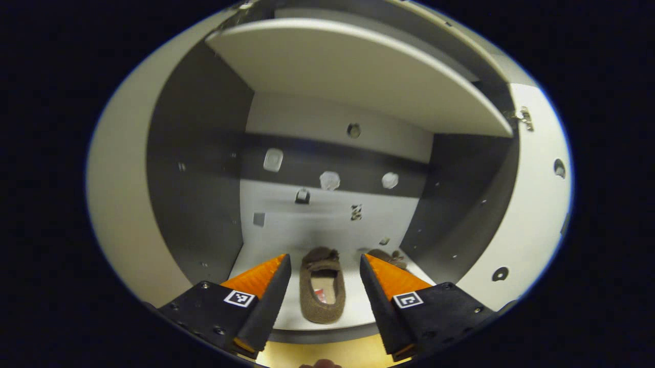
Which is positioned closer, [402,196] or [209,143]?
[209,143]

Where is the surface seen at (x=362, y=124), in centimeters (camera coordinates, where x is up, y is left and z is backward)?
(15.6, -7.6, -32.9)

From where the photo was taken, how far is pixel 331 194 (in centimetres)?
37.7

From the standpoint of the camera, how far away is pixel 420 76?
125 mm

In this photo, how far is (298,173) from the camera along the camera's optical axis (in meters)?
0.346

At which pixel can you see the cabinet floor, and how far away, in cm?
(357, 306), 24.5 cm

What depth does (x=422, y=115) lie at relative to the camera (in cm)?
26.3

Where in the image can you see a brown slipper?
(321, 288)

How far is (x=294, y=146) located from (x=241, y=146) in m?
0.114

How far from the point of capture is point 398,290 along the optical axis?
7.5 centimetres

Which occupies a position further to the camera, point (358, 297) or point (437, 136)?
point (437, 136)

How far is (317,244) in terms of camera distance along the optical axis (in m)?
0.424

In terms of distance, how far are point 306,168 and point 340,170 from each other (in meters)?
0.076

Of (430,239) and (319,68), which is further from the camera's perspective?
(430,239)

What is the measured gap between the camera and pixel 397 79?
6.08 inches

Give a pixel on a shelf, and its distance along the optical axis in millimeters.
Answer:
(357, 71), 156 millimeters

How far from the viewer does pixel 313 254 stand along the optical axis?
0.901 ft

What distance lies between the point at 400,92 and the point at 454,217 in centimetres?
32.5

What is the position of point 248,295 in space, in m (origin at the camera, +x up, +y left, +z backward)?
(-0.070, 0.045, -0.065)

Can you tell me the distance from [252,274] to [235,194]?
0.260 m
